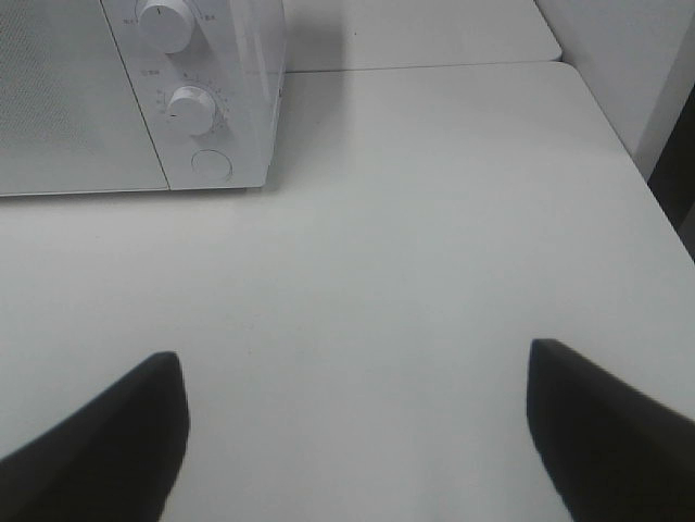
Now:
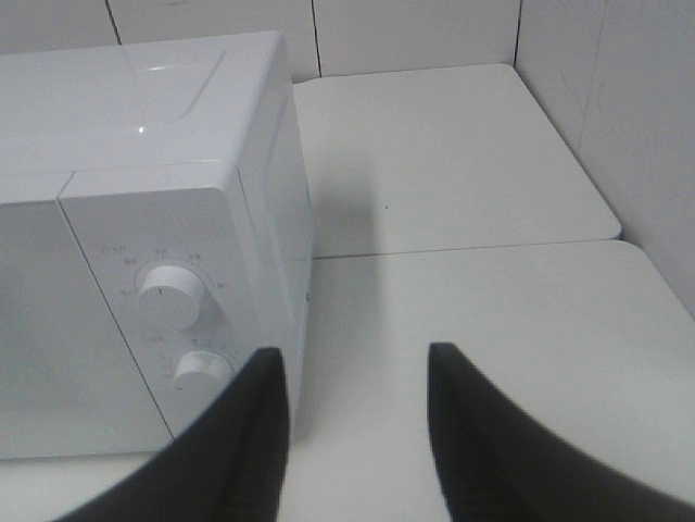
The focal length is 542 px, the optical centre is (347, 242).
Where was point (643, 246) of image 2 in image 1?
[577, 66]
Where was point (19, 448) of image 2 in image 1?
[33, 186]
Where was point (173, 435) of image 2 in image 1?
[166, 177]
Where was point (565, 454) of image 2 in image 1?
on the gripper
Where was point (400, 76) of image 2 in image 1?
out of view
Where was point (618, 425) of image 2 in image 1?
[529, 184]
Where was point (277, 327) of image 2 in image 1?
[254, 83]
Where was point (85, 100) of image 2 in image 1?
out of view
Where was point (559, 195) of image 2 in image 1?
[513, 28]
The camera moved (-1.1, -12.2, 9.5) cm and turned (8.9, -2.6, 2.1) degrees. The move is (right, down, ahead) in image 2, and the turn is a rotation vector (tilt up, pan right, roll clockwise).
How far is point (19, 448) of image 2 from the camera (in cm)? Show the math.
Same point in image 1: (33, 186)
Lens distortion: small
With the camera's turn undone = (33, 186) rotated by (-8.9, 2.6, -2.1) degrees = (65, 282)
Disparity in y = 282 - 448 = -166 px
Pixels from centre = 282 - 242 = 40 px
Depth = (focal length * move down - pixels from centre * move ahead) / disparity = (542 * (-12.2) - 40 * 9.5) / (-166) = (-6612.4 - 380) / (-166) = -6992.4 / (-166) = 42.1 cm
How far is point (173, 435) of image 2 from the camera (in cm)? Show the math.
Same point in image 1: (166, 177)
Lens distortion: small
With the camera's turn undone = (166, 177) rotated by (-8.9, 2.6, -2.1) degrees = (193, 268)
Disparity in y = 268 - 435 = -167 px
Pixels from centre = 268 - 242 = 26 px
Depth = (focal length * move down - pixels from centre * move ahead) / disparity = (542 * (-12.2) - 26 * 9.5) / (-167) = (-6612.4 - 247) / (-167) = -6859.4 / (-167) = 41.1 cm
